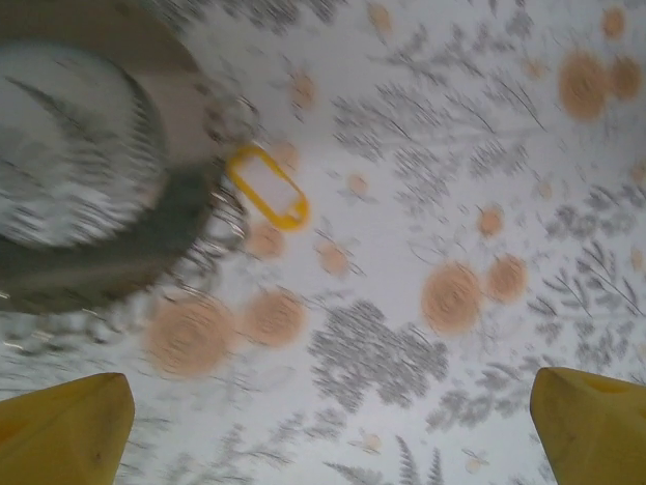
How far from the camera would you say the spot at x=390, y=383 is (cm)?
Approximately 22.5 cm.
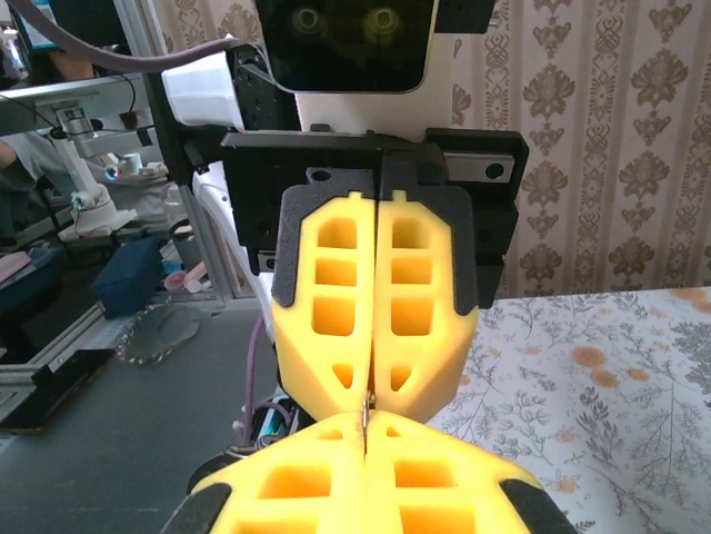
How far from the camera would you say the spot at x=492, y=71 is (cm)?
Approximately 60.1 cm.
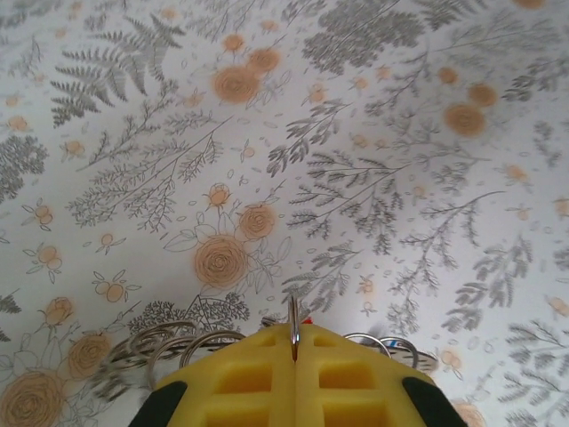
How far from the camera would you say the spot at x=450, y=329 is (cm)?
Approximately 24.9 cm.
